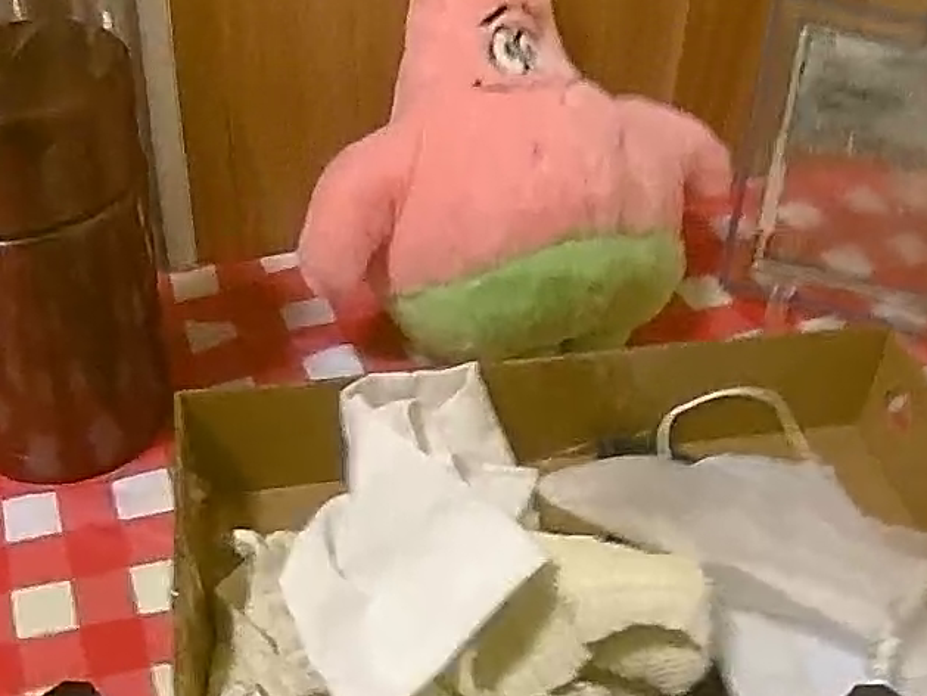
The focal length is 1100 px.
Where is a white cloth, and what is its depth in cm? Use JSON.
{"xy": [410, 561], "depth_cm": 38.9}
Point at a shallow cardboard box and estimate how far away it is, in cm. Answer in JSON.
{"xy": [254, 454], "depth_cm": 48.4}
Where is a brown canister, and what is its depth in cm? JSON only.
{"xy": [8, 121], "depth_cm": 39.3}
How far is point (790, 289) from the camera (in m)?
0.61
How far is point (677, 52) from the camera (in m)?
0.64
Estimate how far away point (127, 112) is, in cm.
43.7
